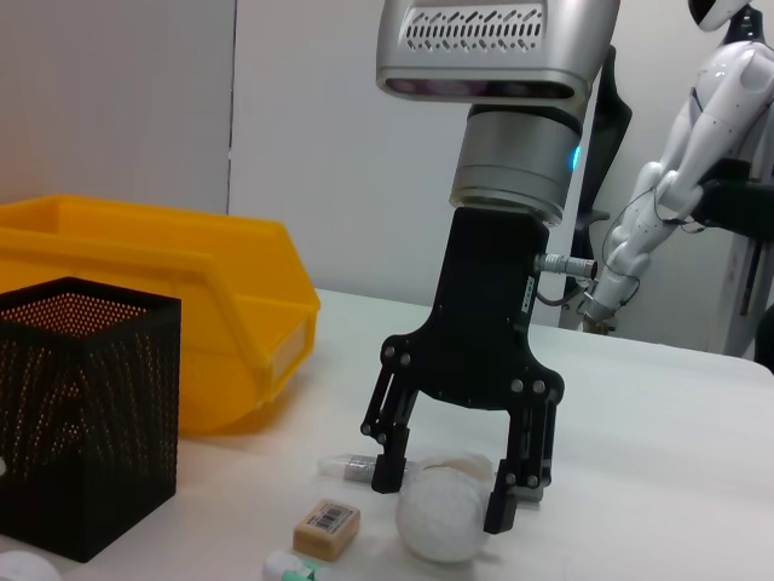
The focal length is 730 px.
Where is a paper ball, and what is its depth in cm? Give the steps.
Pixel: (442, 519)
Opposite edges: (397, 501), (485, 511)
Size in the image = √((485 - 397)² + (511 - 501)²) = 89 px
Real size ≈ 4.2 cm
Distance = focal length × real size / size in the image = 730 × 4.2 / 89 = 34.4 cm
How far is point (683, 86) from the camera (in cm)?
252.5
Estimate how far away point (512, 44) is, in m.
0.286
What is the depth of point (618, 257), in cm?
197.1
